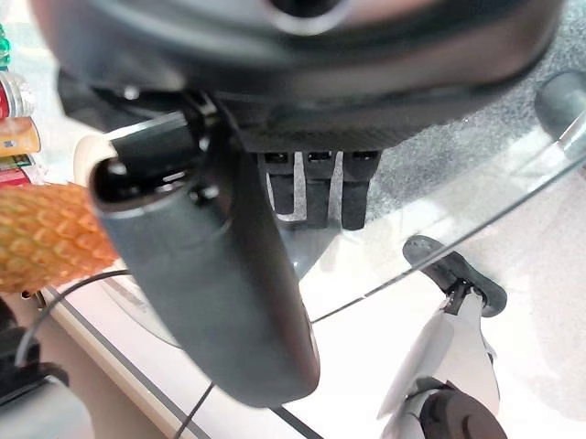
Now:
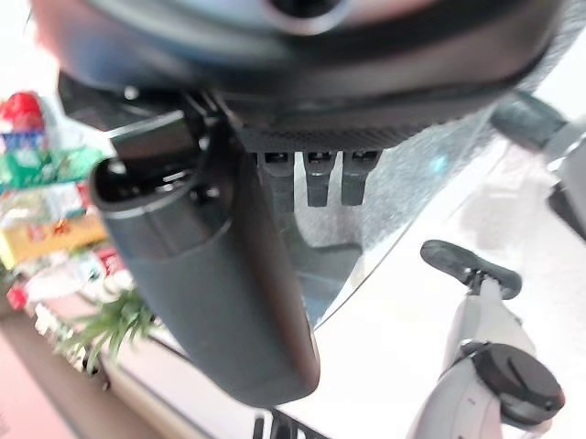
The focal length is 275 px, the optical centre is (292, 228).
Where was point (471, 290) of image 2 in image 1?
[449, 304]
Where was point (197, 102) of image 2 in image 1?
on the gripper
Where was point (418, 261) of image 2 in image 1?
[401, 257]
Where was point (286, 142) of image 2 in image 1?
on the gripper
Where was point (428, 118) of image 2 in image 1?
on the gripper
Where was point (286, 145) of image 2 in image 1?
on the gripper
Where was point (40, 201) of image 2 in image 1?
out of view
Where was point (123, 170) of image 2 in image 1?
on the gripper
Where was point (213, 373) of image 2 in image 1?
on the gripper
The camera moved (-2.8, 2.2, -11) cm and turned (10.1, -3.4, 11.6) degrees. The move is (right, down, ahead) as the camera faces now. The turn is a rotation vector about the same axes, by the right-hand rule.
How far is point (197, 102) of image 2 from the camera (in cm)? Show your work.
Same point in image 1: it moves with the camera, so can't triangulate
Estimated depth ≈ 5.0 cm
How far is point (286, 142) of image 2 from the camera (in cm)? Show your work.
Same point in image 1: it moves with the camera, so can't triangulate
Estimated depth ≈ 7.4 cm
